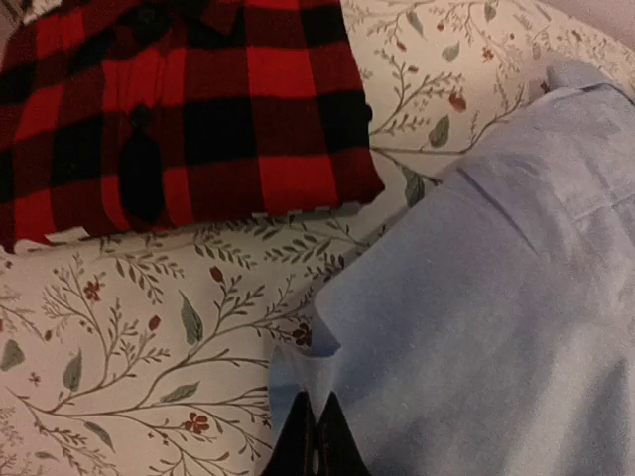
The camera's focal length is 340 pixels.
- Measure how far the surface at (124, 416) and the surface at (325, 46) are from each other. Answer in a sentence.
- They're about 26.9 cm apart.
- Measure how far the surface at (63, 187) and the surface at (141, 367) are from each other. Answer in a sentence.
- They're about 11.6 cm apart.
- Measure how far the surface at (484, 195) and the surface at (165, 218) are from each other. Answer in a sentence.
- They're about 20.0 cm apart.
